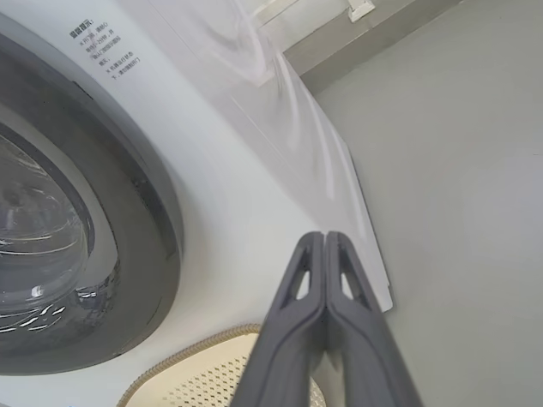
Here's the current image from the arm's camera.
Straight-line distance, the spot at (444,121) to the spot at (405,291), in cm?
My estimate is 38.2 cm.

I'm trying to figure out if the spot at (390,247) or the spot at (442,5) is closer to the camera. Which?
The spot at (390,247) is closest.

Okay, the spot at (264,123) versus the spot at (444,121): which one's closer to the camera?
the spot at (264,123)

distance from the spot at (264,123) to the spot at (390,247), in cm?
Roughly 32.9 cm in a straight line.

